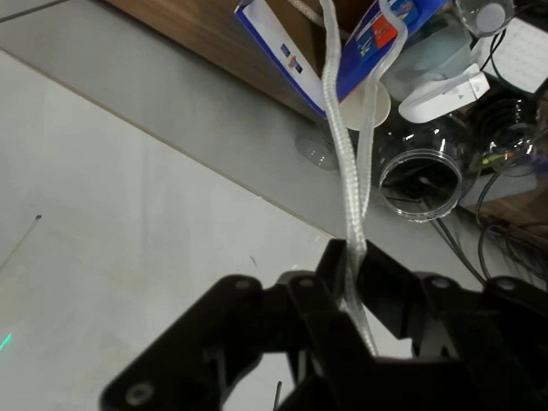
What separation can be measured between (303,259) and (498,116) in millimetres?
394

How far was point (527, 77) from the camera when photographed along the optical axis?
2.147 feet

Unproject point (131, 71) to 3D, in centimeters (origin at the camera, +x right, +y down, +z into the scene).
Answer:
(-22.8, -21.4, 67.2)

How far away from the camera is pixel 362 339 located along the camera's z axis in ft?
0.31

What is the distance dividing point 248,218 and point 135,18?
472 millimetres

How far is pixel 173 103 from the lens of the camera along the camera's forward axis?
0.67m

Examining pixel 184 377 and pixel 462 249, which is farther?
pixel 462 249

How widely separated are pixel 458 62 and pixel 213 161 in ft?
1.20

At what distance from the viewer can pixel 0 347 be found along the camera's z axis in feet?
1.09

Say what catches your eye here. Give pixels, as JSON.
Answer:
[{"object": "clear jar", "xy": [424, 217]}]

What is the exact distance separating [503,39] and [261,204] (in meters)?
0.44

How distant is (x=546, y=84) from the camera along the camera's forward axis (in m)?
0.66

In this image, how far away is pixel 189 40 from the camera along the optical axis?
0.76m

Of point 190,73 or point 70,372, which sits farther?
point 190,73

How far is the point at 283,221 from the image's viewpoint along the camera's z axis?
610mm

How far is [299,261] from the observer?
0.57 metres

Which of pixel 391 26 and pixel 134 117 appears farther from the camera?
pixel 134 117

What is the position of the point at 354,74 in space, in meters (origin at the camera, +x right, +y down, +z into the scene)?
(0.095, -0.156, 0.500)
